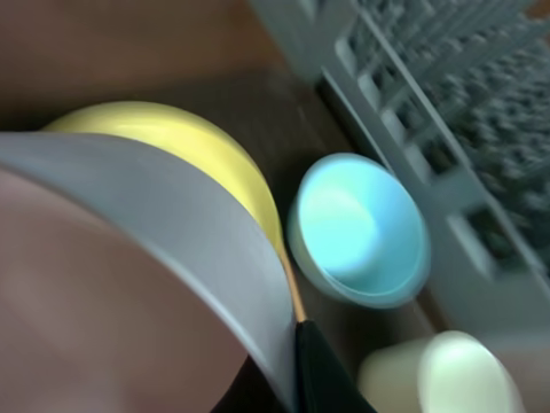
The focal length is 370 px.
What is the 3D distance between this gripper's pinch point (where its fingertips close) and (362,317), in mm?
238

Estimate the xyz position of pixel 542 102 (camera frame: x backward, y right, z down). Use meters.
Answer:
(-0.513, 0.382, -0.148)

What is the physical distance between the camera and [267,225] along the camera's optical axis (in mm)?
291

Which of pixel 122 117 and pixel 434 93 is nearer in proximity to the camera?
pixel 122 117

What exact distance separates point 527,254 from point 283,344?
277mm

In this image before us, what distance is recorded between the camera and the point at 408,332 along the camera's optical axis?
326 millimetres

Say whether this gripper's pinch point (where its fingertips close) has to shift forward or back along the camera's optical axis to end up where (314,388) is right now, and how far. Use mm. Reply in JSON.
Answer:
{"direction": "back", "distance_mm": 35}

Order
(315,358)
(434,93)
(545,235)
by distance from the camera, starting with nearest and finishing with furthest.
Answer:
(315,358), (545,235), (434,93)

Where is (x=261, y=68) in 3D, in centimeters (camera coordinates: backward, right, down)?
(-37.2, -1.3, -13.8)

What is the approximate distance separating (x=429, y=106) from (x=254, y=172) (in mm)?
150

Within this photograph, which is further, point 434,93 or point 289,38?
point 434,93

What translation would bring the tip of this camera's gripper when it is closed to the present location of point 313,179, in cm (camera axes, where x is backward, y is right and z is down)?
(-19.5, 2.8, -5.5)

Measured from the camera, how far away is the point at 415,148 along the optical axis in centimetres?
32.3

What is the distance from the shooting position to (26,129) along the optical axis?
26.8cm

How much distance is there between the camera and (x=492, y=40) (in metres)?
0.539

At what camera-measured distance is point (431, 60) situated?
0.477 m

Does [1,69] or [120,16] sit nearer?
[1,69]

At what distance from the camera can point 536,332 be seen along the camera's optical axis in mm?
289

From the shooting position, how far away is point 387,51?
30.3 cm

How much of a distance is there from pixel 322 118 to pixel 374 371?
23.2cm

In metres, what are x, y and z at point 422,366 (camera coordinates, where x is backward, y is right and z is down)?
(-0.231, 0.093, 0.101)

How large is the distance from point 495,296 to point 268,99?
0.270 meters

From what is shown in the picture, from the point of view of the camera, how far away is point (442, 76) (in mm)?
475

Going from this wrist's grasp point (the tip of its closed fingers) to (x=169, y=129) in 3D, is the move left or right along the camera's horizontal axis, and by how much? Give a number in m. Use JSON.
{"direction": "left", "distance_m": 0.084}

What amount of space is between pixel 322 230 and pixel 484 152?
0.267 m

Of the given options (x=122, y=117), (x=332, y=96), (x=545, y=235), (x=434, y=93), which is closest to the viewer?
(x=122, y=117)

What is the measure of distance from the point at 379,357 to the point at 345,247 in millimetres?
94
